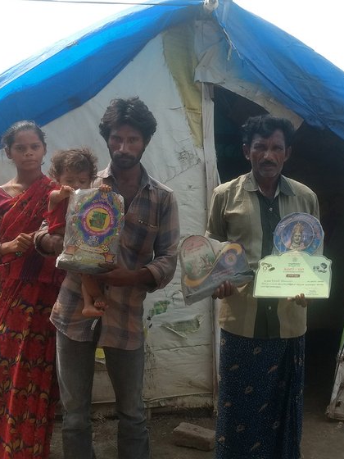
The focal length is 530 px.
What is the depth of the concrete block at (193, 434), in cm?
341.0
